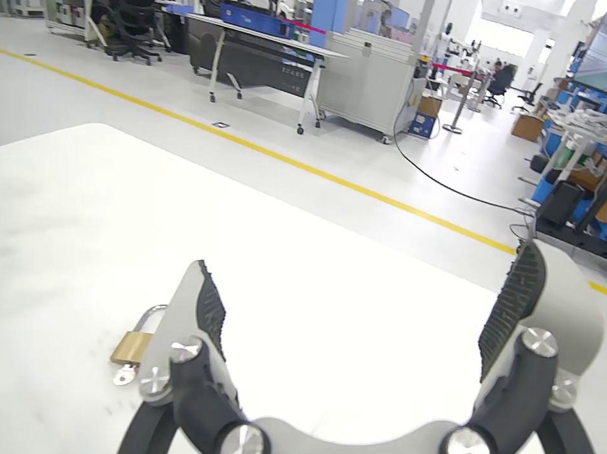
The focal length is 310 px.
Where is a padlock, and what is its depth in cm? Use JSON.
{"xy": [128, 352], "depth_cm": 29.7}
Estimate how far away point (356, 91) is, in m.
3.286
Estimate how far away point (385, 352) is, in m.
0.377
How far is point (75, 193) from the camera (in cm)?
46.9
